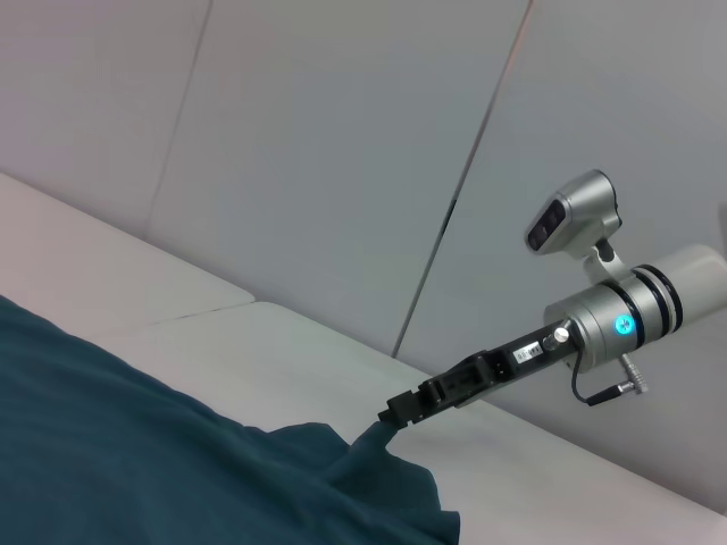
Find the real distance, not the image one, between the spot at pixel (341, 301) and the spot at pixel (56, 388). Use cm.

43.6 cm

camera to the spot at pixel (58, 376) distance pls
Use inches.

19.6 in

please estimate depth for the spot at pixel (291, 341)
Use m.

0.766 m

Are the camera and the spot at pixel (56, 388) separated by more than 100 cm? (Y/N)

N

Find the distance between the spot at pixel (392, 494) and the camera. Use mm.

500 mm

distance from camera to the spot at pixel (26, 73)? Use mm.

993 mm

